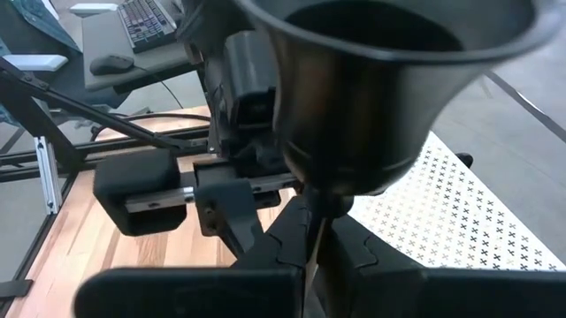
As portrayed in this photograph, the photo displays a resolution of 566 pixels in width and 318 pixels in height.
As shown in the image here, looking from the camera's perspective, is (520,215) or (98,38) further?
(520,215)

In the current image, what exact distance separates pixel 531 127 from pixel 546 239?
2.742 feet

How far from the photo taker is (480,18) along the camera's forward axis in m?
0.065

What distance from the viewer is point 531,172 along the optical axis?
157.0 cm

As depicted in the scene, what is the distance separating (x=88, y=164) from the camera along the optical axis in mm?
631

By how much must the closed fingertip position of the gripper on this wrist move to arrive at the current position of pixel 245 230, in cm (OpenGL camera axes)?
(-2.8, -1.4, -2.4)

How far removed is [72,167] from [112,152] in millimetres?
84

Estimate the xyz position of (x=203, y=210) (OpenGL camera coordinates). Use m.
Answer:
(-0.041, -0.025, -0.146)

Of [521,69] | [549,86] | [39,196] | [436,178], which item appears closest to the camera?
[436,178]

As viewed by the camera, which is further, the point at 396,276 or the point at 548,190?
the point at 548,190

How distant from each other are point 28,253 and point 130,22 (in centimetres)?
79.8

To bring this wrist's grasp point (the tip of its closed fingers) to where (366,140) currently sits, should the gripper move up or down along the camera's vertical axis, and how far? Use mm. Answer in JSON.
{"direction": "up", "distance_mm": 23}

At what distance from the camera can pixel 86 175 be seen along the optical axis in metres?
0.626

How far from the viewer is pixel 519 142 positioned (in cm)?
172.1

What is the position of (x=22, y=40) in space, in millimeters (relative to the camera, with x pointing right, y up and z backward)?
(-1252, 579, -1367)

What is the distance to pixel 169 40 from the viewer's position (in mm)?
884

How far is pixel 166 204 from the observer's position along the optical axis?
152mm

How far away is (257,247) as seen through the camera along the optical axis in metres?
0.066

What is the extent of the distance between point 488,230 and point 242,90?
1.048 feet

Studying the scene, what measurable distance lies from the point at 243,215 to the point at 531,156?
2089 mm

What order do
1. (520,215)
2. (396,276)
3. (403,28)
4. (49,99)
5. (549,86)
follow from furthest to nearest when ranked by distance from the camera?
1. (549,86)
2. (520,215)
3. (49,99)
4. (403,28)
5. (396,276)

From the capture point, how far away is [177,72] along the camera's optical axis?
834mm

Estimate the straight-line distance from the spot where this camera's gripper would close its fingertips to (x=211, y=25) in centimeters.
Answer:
11.1

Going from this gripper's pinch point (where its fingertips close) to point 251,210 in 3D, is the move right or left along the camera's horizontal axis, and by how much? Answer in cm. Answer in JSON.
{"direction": "left", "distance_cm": 2.6}

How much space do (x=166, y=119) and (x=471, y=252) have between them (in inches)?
26.82

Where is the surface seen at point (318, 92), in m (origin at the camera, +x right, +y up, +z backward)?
(0.006, 0.012, -0.051)

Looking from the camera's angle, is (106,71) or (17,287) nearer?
(17,287)
